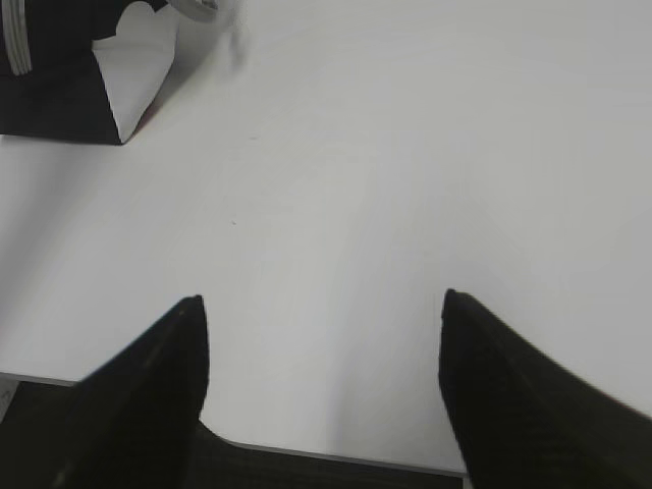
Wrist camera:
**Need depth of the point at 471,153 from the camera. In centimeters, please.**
About 44.0 cm.

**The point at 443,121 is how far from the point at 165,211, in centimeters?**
About 26.2 cm.

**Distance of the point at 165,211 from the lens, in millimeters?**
About 424 mm.

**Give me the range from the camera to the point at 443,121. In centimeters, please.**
About 46.5 cm.

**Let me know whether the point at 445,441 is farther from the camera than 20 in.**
No.

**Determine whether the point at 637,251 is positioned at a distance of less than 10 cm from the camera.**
No.

